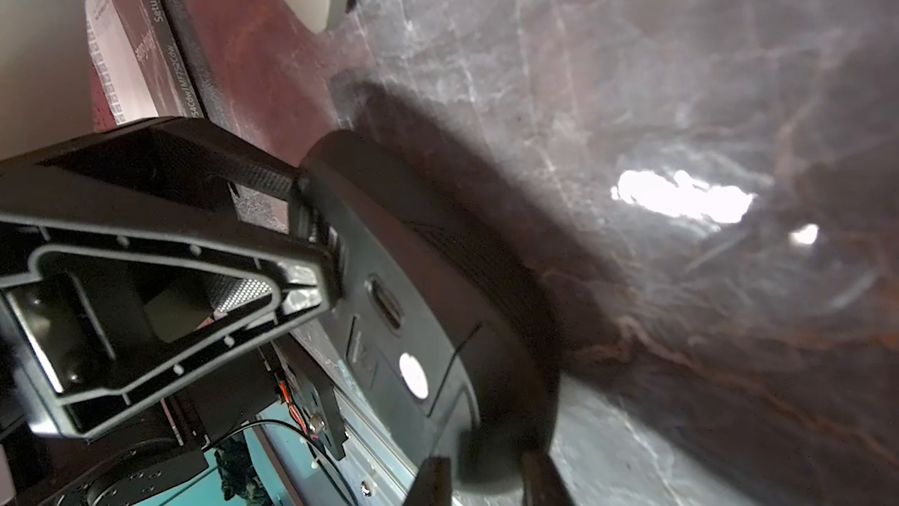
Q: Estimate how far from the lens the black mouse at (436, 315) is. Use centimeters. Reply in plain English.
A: From the viewpoint of this photo, the black mouse at (436, 315) is 9 centimeters away.
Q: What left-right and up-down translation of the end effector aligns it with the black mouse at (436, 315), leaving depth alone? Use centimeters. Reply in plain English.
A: Lining the jaws up with the black mouse at (436, 315) requires a translation of 1 centimeter to the left and 3 centimeters up.
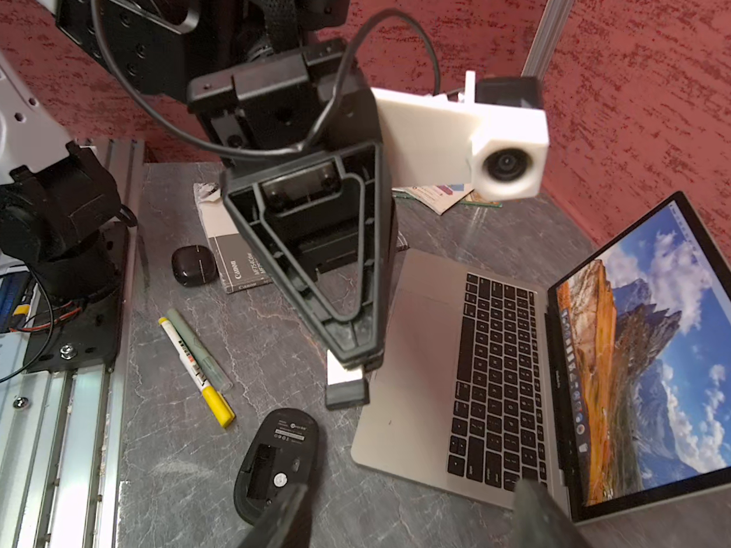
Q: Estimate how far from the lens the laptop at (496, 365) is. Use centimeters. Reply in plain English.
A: From the viewpoint of this photo, the laptop at (496, 365) is 47 centimeters away.
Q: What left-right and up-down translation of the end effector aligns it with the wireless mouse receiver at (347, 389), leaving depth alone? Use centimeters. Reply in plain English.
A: Lining the jaws up with the wireless mouse receiver at (347, 389) requires a translation of 2 centimeters to the left and 0 centimeters up.
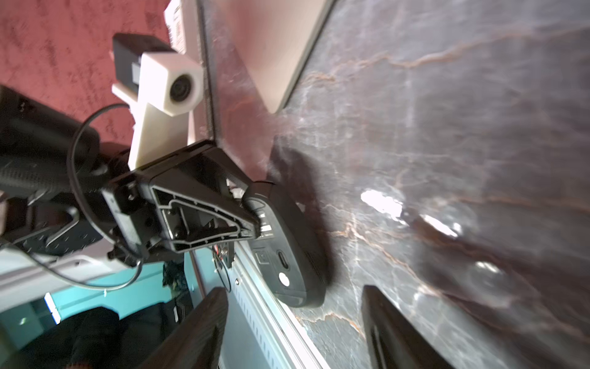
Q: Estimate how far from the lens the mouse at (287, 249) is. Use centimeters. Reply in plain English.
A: From the viewpoint of this photo, the mouse at (287, 249) is 14 centimeters away.
